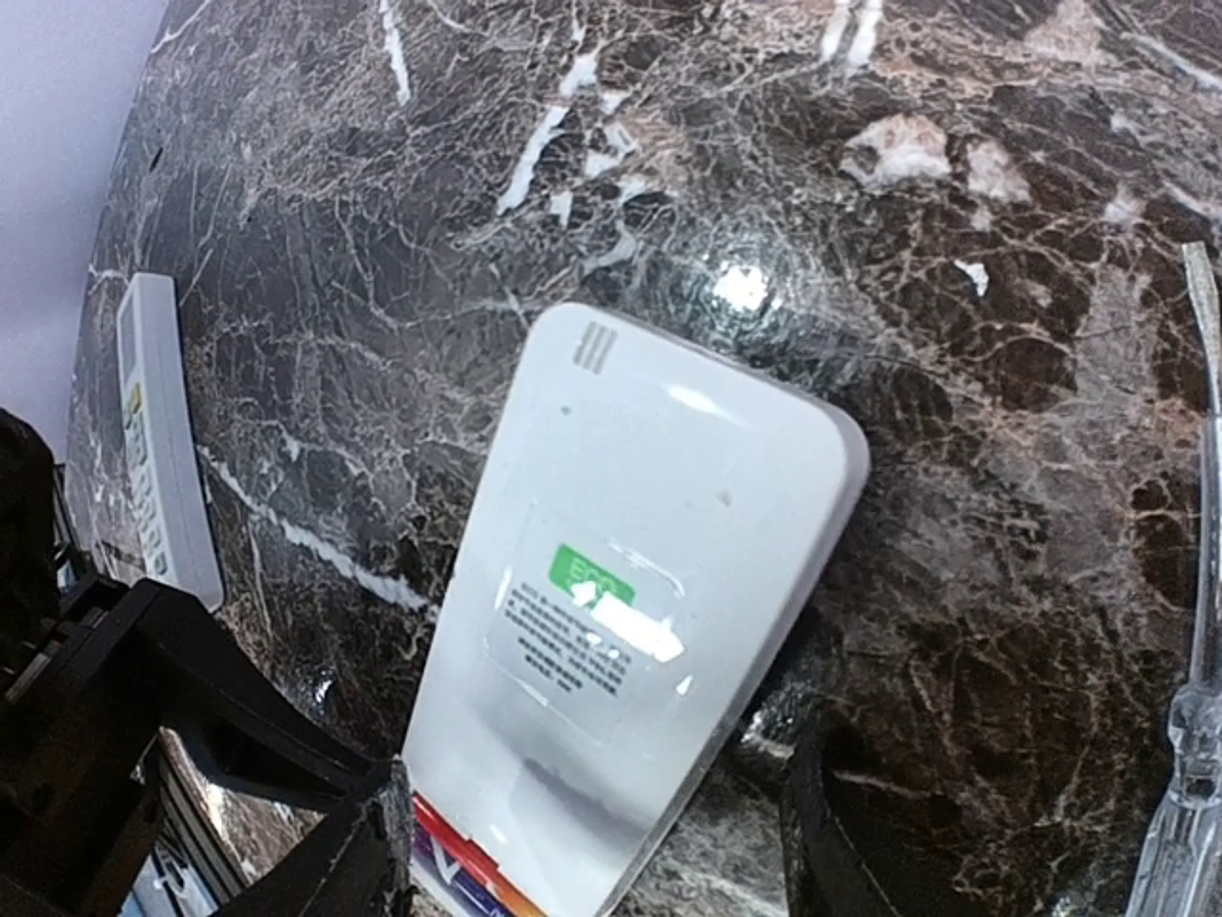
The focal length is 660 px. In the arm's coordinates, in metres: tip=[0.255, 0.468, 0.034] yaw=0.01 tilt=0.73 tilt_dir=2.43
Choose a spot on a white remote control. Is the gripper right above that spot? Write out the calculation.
White remote control: at (176, 539)
Spot straight below the gripper: (606, 785)
Gap right in the image: about -0.185 m
Gap up in the image: about 0.025 m
Image right, in the arm's axes = (cos(yaw), sin(yaw)) = (cos(0.01), sin(0.01)) = (1.000, 0.010)
Image up, in the arm's axes = (-sin(yaw), cos(yaw)) = (-0.010, 1.000)
Move = gap right * image right + gap up * image up = -0.185 * (1.000, 0.010) + 0.025 * (-0.010, 1.000) = (-0.185, 0.023) m
Target = tip + move = (0.255, 0.468) + (-0.185, 0.023) = (0.070, 0.491) m
Length of the move = sqrt((-0.185)^2 + 0.023^2) = 0.186 m
Lined up (within 0.02 m)? 0.186 >= 0.02, so no
